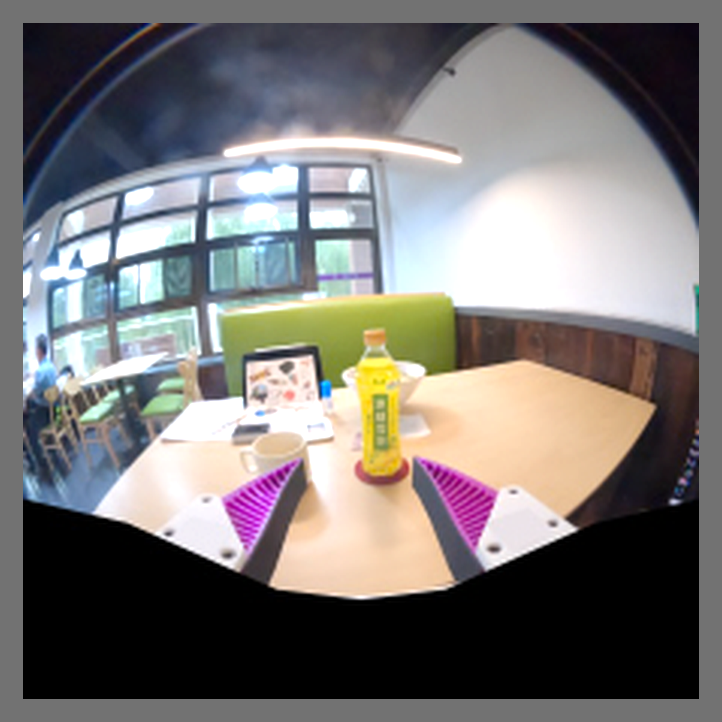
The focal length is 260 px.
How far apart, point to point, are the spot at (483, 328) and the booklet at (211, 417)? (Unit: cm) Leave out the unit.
134.0
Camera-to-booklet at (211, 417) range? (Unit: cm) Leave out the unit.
69.1
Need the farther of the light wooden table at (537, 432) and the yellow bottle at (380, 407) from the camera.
light wooden table
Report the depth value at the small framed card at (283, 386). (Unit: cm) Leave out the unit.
79.1
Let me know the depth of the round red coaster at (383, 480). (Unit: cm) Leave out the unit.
39.5
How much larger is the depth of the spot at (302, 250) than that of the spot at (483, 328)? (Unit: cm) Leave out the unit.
161.2
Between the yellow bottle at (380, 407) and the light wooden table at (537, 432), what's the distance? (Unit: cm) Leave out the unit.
37.7
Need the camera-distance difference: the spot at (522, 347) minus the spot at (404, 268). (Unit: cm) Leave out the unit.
-165.7
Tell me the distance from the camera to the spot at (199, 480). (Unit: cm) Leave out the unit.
38.7
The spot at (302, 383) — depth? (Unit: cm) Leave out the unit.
80.5
